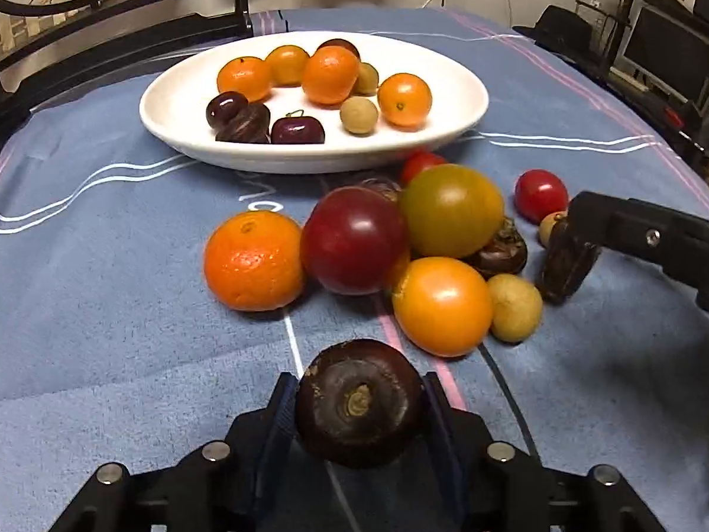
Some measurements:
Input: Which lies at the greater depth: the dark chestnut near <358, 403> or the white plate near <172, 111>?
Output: The white plate
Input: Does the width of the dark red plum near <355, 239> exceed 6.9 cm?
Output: No
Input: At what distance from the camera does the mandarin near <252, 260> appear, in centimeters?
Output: About 12 cm
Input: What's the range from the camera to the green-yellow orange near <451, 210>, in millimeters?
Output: About 124 mm
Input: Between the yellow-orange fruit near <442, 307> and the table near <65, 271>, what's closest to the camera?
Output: The yellow-orange fruit
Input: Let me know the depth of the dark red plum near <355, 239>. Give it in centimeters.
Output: About 11 cm
